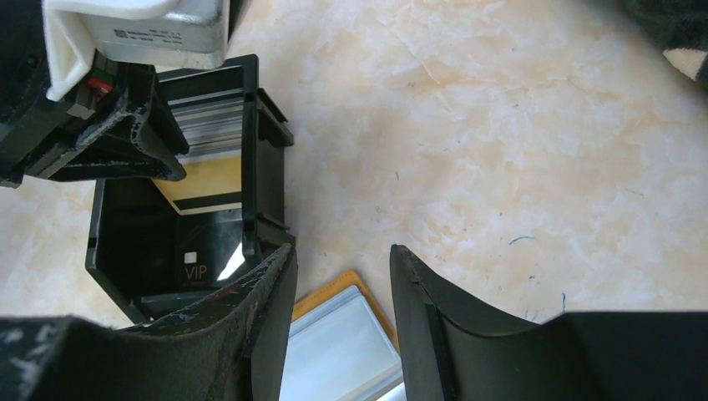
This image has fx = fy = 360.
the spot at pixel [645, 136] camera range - 0.26 metres.
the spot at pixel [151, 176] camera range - 0.23 metres.
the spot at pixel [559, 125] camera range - 0.28 metres.
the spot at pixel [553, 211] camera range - 0.26 metres.
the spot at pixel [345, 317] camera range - 0.26 metres.
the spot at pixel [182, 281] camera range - 0.30 metres.
